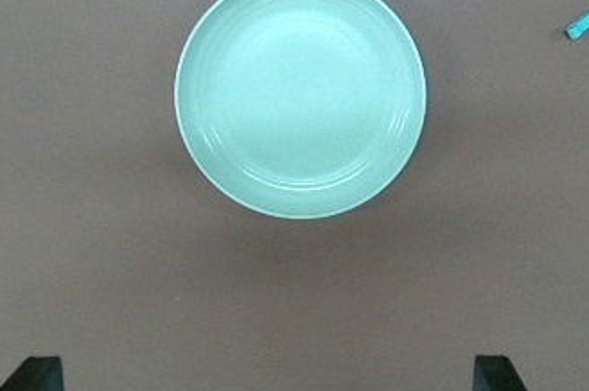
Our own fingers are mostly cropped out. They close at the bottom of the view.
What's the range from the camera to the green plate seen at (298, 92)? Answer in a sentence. The distance from the camera to the green plate is 564 mm.
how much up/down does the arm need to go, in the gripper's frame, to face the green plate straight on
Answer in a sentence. Relative to where the jaws point in the wrist view, the green plate is 41 mm up.
